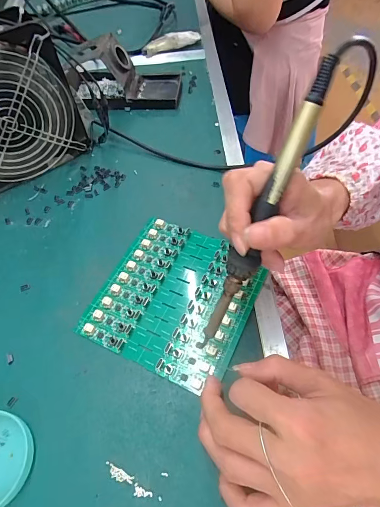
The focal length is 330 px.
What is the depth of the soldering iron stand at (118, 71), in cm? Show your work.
Edge pixels: (71, 52), (177, 107)
Actual size ≈ 16.7 cm
Size in pixels = √((177 - 71)² + (107 - 52)²) = 119 px
Distance = focal length · actual size / size in pixels = 330 · 16.7 / 119 = 46.3 cm
